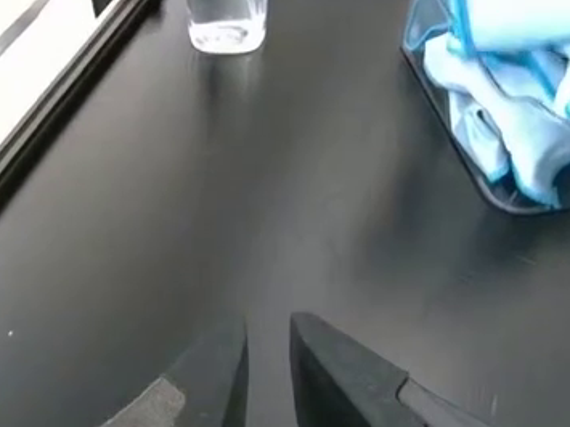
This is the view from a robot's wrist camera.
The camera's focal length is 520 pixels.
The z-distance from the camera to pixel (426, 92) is 500 mm.
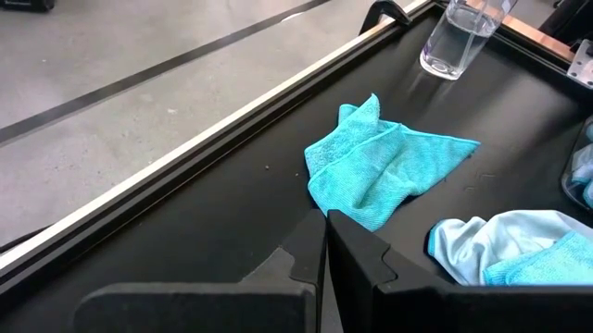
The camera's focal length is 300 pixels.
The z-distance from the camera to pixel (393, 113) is 444 mm.
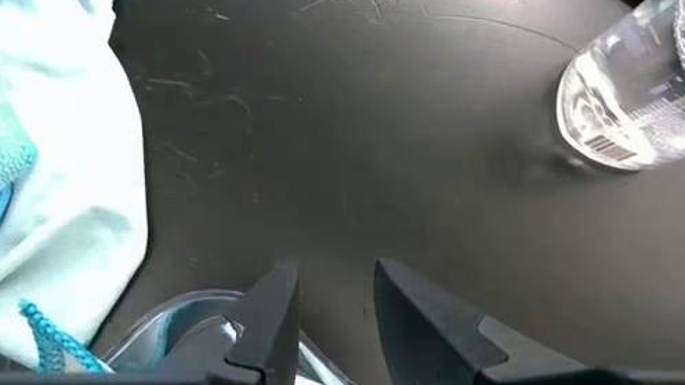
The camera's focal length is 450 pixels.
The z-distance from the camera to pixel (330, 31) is 281 mm.
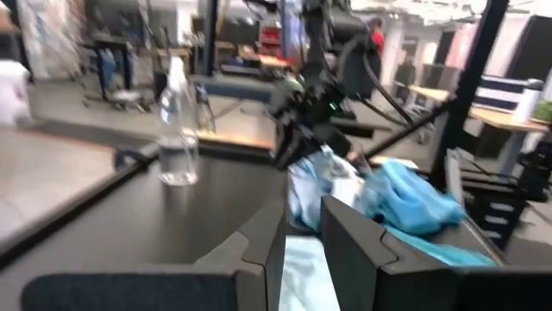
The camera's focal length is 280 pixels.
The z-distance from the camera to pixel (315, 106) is 441 mm.
